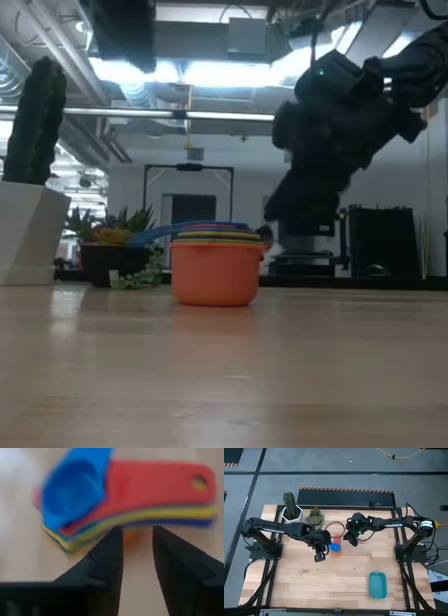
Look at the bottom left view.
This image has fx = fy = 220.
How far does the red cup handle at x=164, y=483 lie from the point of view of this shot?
about 149 mm
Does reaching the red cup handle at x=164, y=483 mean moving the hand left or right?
right
